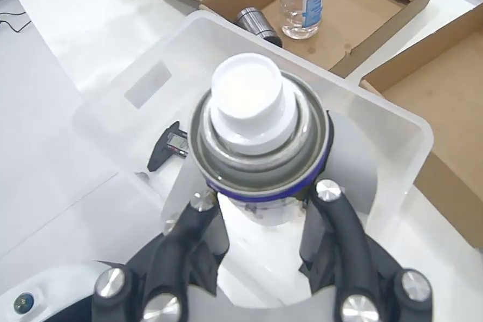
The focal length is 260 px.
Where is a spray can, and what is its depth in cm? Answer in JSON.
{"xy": [255, 135], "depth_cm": 6.8}
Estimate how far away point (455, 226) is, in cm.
27.3
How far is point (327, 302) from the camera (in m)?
0.06
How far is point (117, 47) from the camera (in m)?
0.43
